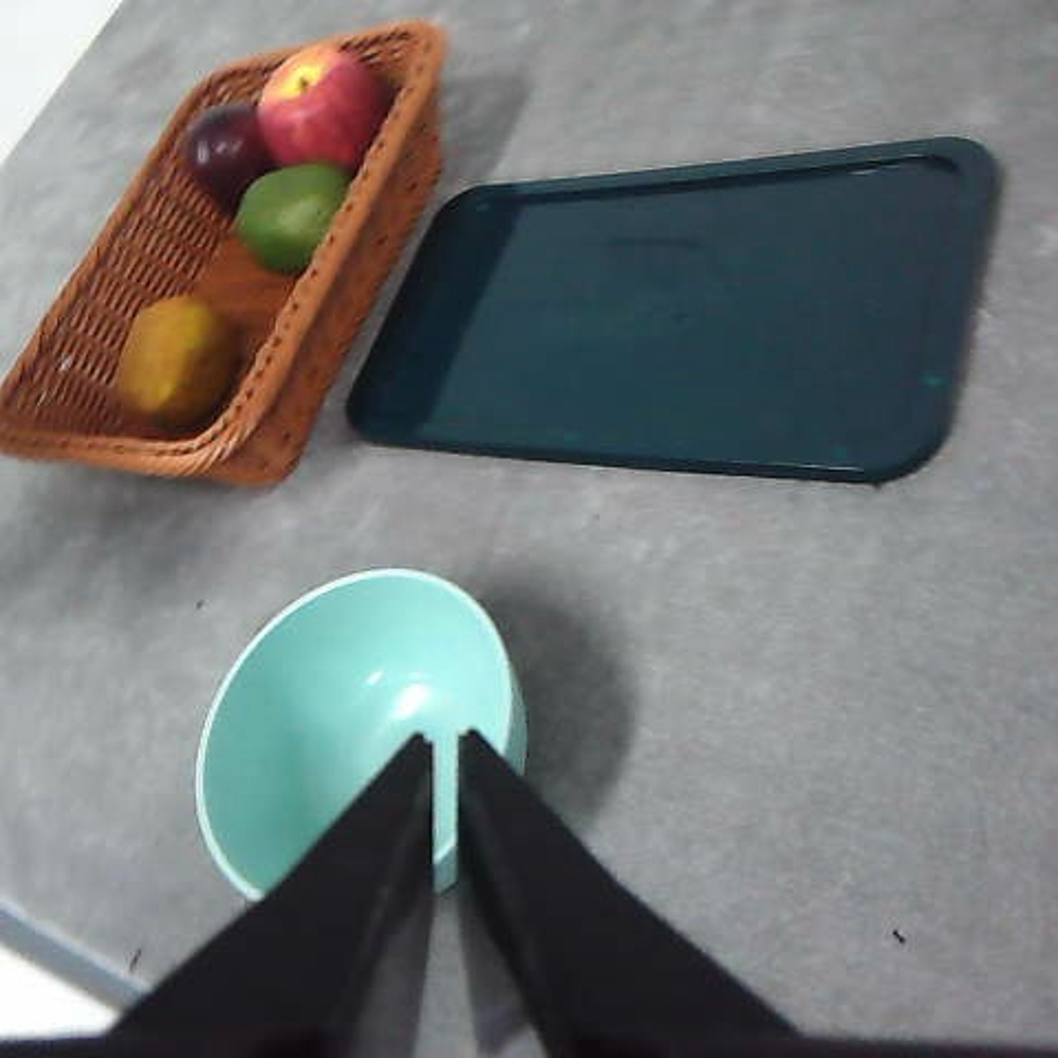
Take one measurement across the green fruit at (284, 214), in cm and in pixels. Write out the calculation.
Physical span: about 5.9 cm
Opposite edges: (260, 264), (310, 163)
Span in pixels = sqrt((310 - 260)^2 + (264 - 163)^2) = 113 px
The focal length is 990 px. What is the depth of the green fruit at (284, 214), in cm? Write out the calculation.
Depth = focal length * physical span / span in pixels = 990 * 5.9 / 113 = 51.7 cm
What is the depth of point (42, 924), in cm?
41.7
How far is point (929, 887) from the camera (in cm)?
28.3
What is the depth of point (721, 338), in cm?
41.0
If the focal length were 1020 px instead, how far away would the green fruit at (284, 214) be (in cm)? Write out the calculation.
Depth = focal length * physical span / span in pixels = 1020 * 5.9 / 113 = 53.3 cm
